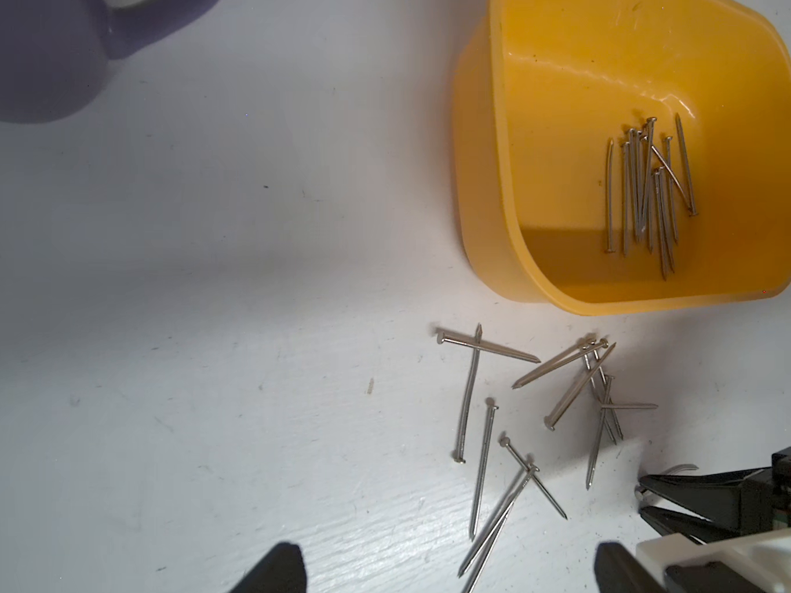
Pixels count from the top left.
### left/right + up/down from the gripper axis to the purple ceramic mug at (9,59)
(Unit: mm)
115 mm to the left, 103 mm up

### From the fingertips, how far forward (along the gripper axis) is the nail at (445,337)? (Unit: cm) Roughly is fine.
approx. 13 cm

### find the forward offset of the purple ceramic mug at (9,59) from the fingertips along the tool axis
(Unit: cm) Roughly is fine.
approx. 6 cm

